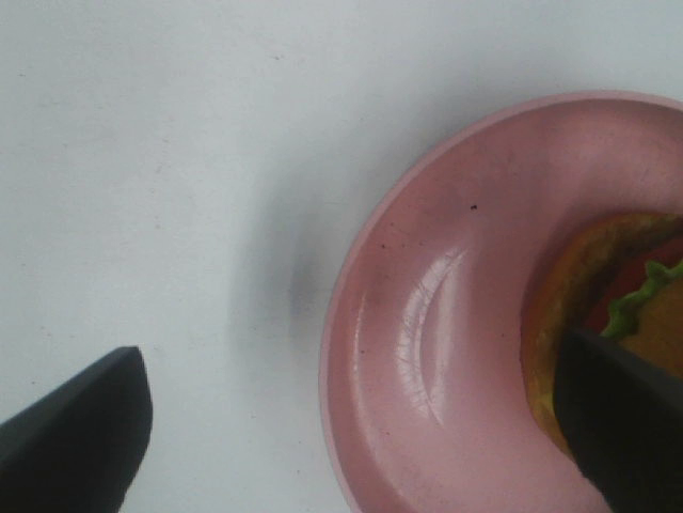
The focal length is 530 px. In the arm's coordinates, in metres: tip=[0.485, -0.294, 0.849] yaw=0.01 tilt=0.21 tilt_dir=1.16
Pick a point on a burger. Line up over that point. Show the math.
Burger: at (598, 290)
Going straight down, the gripper lands at: (315, 271)
Gap right in the picture ≈ 0.102 m
Gap up in the picture ≈ 0.000 m
Picture right, in the arm's axes = (cos(yaw), sin(yaw)) = (cos(0.01), sin(0.01)) = (1.000, 0.010)
Picture up, in the arm's axes = (-sin(yaw), cos(yaw)) = (-0.010, 1.000)
Move = gap right * picture right + gap up * picture up = 0.102 * (1.000, 0.010) + 0.000 * (-0.010, 1.000) = (0.102, 0.001) m
Goal = tip + move = (0.485, -0.294) + (0.102, 0.001) = (0.587, -0.293) m
Distance to move = sqrt(0.102^2 + 0.001^2) = 0.102 m
Lined up before moving (within 0.02 m)? 0.102 >= 0.02, so no
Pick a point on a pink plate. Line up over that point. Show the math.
Pink plate: at (427, 322)
Going straight down, the gripper lands at: (315, 271)
Gap right in the picture ≈ 0.046 m
Gap up in the picture ≈ -0.019 m
Picture right, in the arm's axes = (cos(yaw), sin(yaw)) = (cos(0.01), sin(0.01)) = (1.000, 0.010)
Picture up, in the arm's axes = (-sin(yaw), cos(yaw)) = (-0.010, 1.000)
Move = gap right * picture right + gap up * picture up = 0.046 * (1.000, 0.010) + (-0.019) * (-0.010, 1.000) = (0.046, -0.019) m
Goal = tip + move = (0.485, -0.294) + (0.046, -0.019) = (0.531, -0.313) m
Distance to move = sqrt(0.046^2 + (-0.019)^2) = 0.050 m
Lined up before moving (within 0.02 m)? 0.050 >= 0.02, so no
